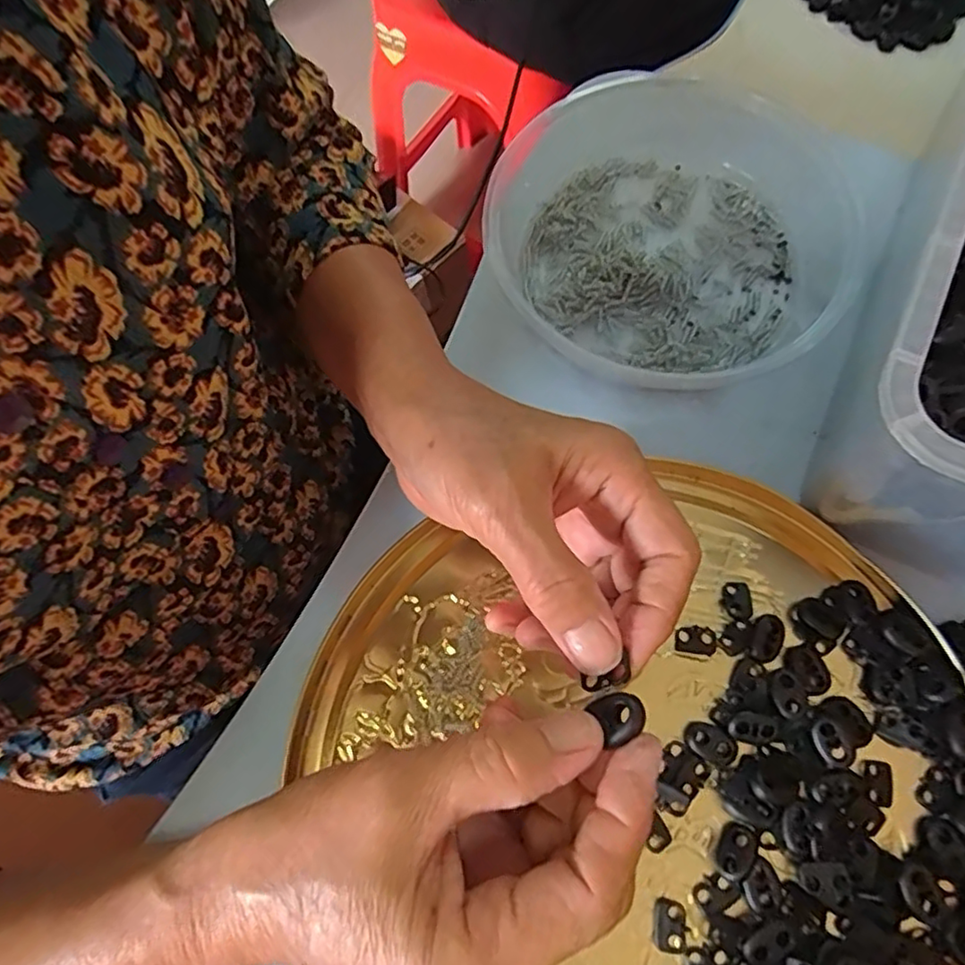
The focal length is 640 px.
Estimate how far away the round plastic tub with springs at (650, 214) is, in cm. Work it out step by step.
Edge pixels: (483, 234), (861, 234)
Real span ≈ 21.0 cm
Span in the image = 861 - 483 = 378 px
Distance from the camera = focal length * real span / span in the image = 640 * 21.0 / 378 = 35.6 cm
